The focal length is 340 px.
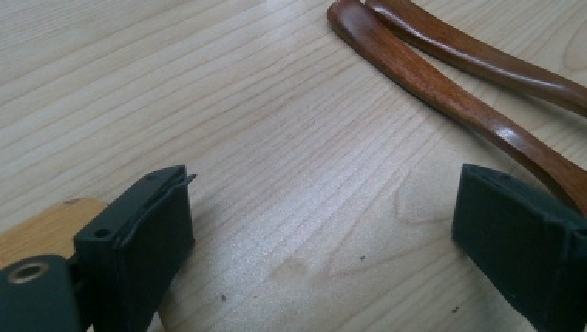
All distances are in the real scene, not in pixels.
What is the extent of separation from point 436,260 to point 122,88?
0.412 ft

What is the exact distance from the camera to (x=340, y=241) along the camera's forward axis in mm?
102

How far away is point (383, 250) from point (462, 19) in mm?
113

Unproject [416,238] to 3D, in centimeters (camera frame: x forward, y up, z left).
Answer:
(10.2, -2.2, -3.7)

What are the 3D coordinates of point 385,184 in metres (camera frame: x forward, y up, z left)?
(0.111, -0.006, -0.030)

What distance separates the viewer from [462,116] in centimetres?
11.5

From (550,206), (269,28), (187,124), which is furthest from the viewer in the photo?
(269,28)

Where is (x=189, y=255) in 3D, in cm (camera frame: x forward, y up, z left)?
(9.9, -2.7, 3.1)

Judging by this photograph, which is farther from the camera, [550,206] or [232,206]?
[232,206]

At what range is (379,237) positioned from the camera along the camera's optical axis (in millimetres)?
103

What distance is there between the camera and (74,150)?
11.4 centimetres

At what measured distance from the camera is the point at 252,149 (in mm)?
116

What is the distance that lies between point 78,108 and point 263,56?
73 mm

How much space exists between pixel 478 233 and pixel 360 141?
5.0 centimetres

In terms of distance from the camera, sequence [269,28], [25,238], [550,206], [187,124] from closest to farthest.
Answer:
1. [550,206]
2. [25,238]
3. [187,124]
4. [269,28]

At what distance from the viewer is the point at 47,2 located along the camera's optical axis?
0.151 metres

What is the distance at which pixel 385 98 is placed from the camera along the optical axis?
12.7 centimetres

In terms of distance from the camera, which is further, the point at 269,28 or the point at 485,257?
the point at 269,28

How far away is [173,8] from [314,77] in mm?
74

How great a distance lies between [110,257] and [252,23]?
0.391 feet

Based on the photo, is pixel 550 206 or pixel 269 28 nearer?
pixel 550 206

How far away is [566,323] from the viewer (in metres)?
0.061

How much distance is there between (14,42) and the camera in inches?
5.44
